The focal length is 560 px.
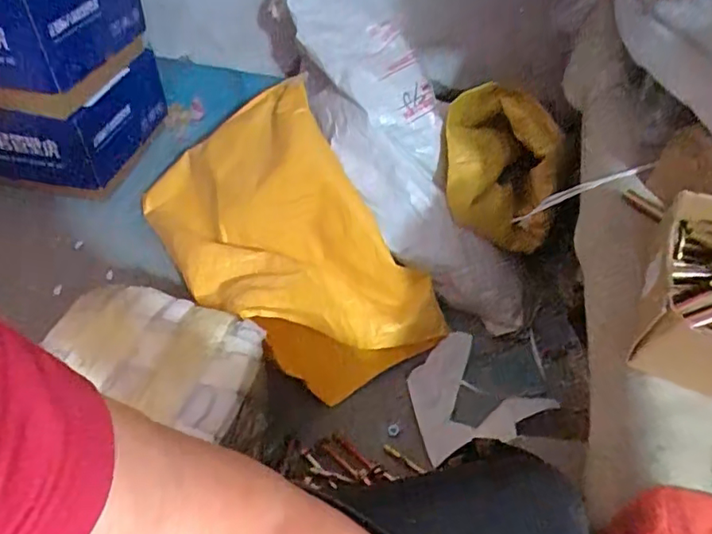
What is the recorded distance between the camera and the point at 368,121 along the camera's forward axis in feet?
3.38

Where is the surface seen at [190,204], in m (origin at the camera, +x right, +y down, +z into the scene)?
(-0.328, -0.124, 1.110)

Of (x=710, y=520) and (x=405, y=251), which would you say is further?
(x=405, y=251)

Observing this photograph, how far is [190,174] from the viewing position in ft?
3.84

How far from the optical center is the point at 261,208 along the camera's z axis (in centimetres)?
113.7

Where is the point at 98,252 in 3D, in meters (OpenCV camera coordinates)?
(-0.504, -0.029, 1.095)

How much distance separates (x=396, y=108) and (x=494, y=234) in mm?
295

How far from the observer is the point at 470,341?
92.7 cm

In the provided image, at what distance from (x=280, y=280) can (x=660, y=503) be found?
602mm

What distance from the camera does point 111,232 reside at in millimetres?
1096

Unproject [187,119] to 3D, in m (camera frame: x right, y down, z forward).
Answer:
(-0.404, -0.354, 1.346)

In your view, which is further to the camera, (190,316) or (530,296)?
(530,296)

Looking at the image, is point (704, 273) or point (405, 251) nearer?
point (704, 273)

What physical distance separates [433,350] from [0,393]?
805 millimetres

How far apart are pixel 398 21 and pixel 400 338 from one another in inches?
27.05

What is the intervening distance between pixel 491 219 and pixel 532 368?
267mm

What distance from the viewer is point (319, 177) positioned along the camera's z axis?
1.04m

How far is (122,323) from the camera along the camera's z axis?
2.416 feet

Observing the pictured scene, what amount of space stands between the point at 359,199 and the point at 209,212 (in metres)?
0.30

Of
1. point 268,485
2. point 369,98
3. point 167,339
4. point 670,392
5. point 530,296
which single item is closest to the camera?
point 268,485

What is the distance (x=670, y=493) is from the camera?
1.195 feet

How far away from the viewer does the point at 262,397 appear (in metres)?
0.74

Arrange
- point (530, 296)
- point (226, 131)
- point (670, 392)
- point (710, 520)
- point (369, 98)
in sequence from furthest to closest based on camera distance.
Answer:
point (226, 131)
point (369, 98)
point (530, 296)
point (670, 392)
point (710, 520)
